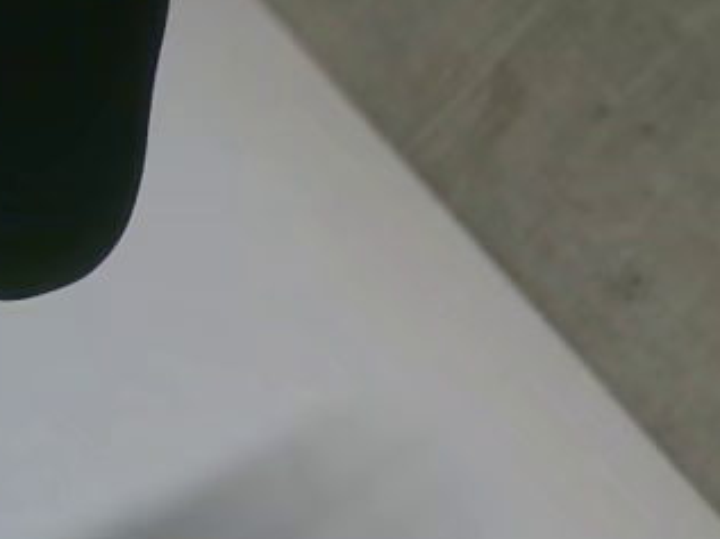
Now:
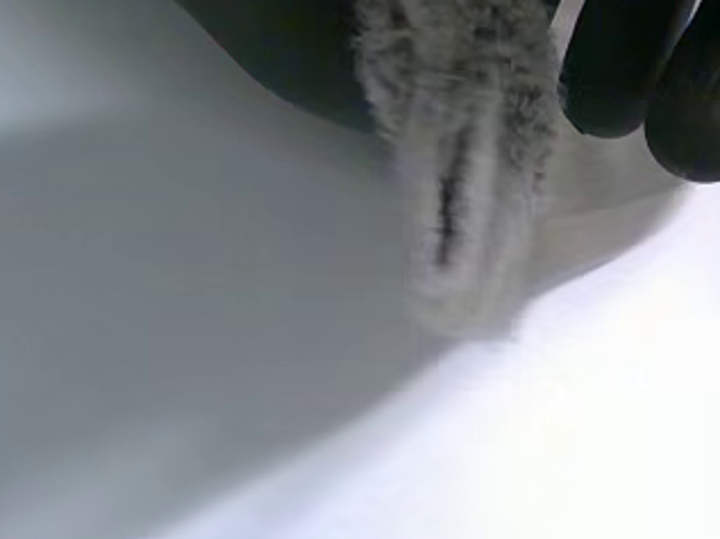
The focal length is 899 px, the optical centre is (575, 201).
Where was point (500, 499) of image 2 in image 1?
out of view
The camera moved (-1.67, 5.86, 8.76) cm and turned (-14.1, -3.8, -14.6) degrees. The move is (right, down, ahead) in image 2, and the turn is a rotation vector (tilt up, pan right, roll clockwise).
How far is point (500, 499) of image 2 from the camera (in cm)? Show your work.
Match in image 1: out of view, so can't triangulate
Depth ≈ 31.9 cm
